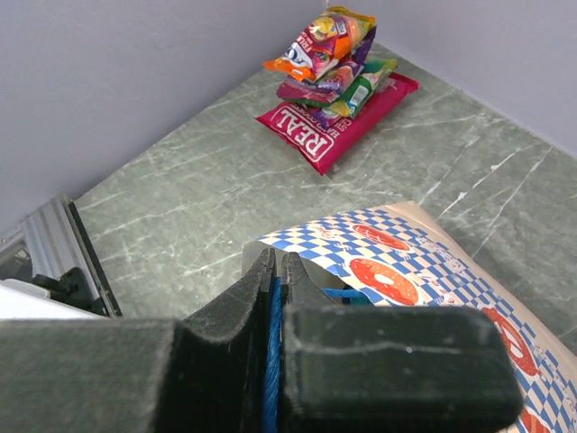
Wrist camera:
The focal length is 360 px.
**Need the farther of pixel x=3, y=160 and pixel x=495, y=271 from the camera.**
pixel x=3, y=160

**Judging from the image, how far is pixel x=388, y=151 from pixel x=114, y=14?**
51.1 cm

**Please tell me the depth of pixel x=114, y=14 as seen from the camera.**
58.0 cm

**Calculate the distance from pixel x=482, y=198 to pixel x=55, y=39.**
71.2 cm

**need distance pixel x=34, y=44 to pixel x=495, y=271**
76.2 cm

